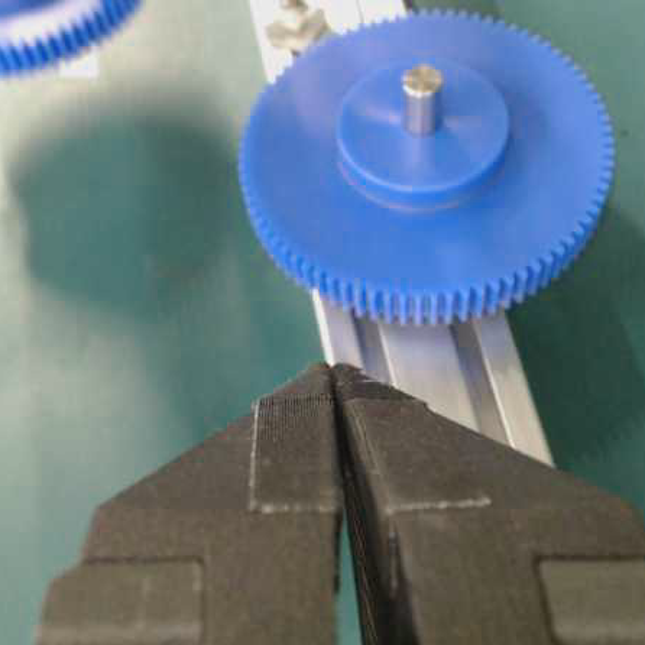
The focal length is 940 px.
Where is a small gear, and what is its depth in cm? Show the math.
Pixel: (409, 224)
Edges: (249, 211), (609, 127)
Span in the image = √((609 − 249)² + (211 − 127)²) = 370 px
Real span ≈ 11.7 cm
Distance = focal length × real span / span in the image = 940 × 11.7 / 370 = 29.7 cm
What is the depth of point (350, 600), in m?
0.275
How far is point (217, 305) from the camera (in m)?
0.347
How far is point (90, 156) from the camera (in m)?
0.390
